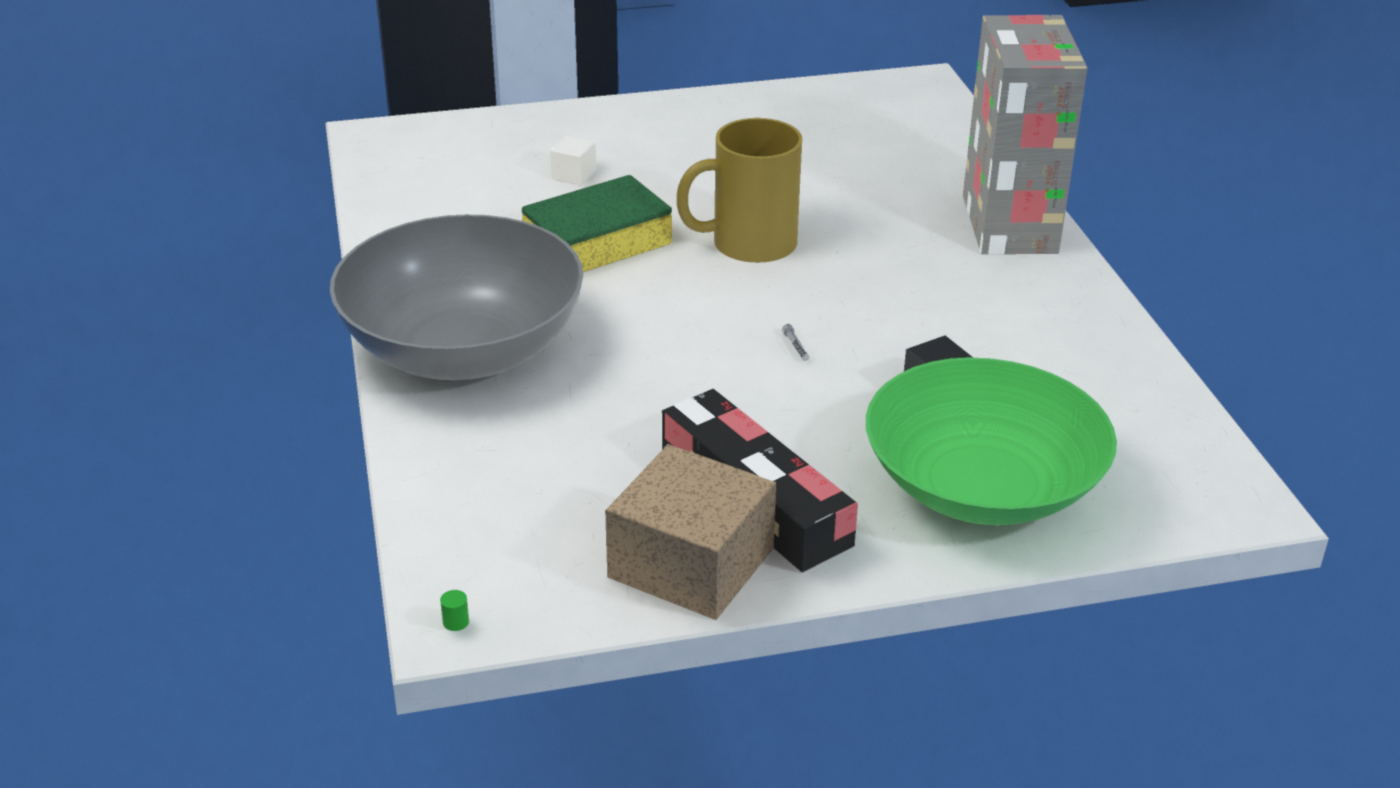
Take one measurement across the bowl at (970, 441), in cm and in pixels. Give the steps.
Physical size ~ 16.9 cm
Opposite edges: (869, 441), (1116, 441)
Apparent size = 1116 - 869 = 247 px
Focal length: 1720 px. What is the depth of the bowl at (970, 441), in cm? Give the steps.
Distance = focal length * physical size / apparent size = 1720 * 16.9 / 247 = 117.7 cm
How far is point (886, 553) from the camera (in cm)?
115.1
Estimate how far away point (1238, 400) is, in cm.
247.2
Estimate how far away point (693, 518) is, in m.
1.087
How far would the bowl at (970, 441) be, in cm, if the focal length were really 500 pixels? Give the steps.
Distance = focal length * physical size / apparent size = 500 * 16.9 / 247 = 34.2 cm
